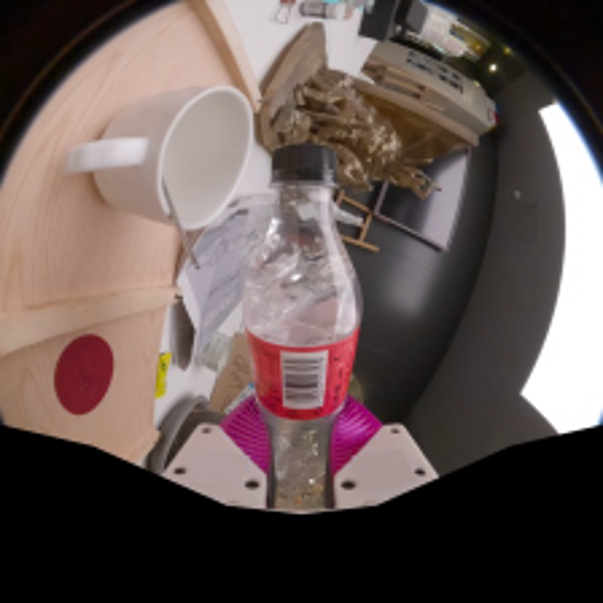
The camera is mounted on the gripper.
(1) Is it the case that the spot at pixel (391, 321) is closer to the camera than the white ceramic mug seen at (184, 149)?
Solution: No.
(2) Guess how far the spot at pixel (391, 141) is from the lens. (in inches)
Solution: 15.7 inches.
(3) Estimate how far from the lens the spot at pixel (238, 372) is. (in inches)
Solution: 26.6 inches.
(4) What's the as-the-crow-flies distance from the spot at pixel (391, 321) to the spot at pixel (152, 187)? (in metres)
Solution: 2.509 metres.
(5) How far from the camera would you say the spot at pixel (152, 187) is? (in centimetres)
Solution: 7.7 centimetres.
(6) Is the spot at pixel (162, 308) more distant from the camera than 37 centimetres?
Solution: No.
